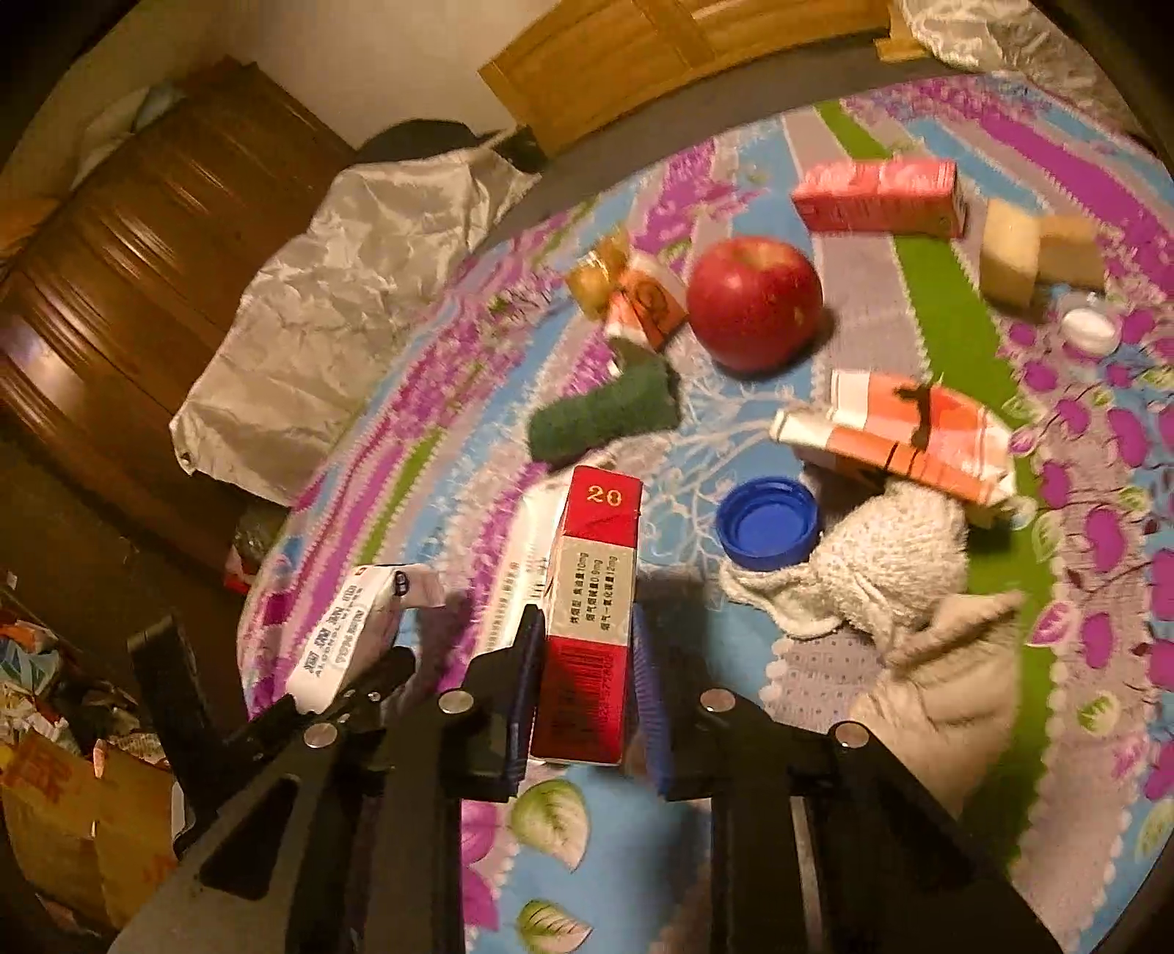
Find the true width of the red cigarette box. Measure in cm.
2.3 cm
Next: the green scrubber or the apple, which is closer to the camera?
The apple
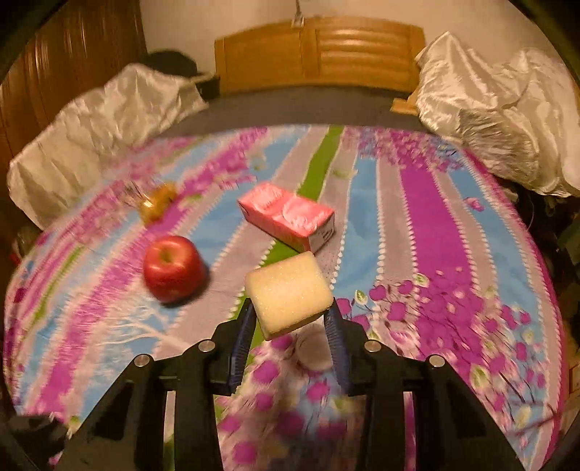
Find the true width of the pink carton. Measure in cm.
6.5 cm
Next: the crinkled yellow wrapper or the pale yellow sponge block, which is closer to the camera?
The pale yellow sponge block
